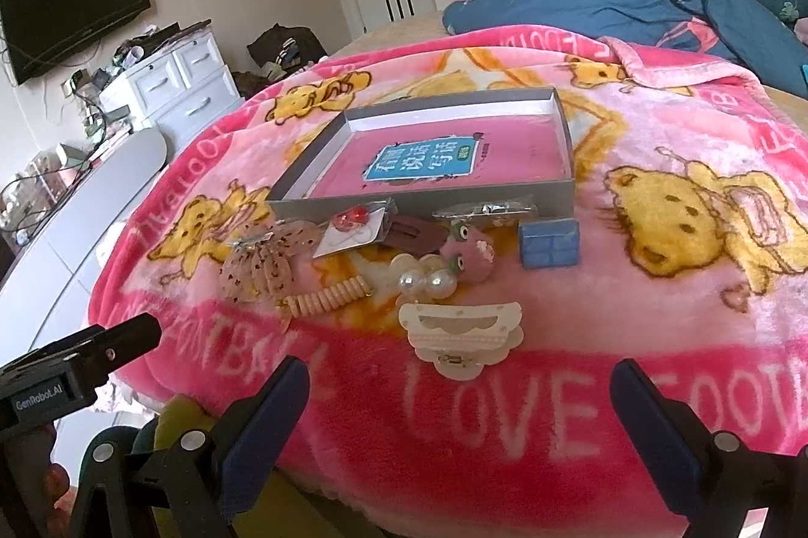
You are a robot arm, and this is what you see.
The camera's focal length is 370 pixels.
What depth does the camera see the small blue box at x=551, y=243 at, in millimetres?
258
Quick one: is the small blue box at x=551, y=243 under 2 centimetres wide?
no
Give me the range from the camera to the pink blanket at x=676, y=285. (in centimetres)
23
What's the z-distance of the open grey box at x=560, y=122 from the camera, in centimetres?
39
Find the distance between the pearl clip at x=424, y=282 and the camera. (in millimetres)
253
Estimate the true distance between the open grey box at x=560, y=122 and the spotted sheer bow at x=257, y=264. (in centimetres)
34
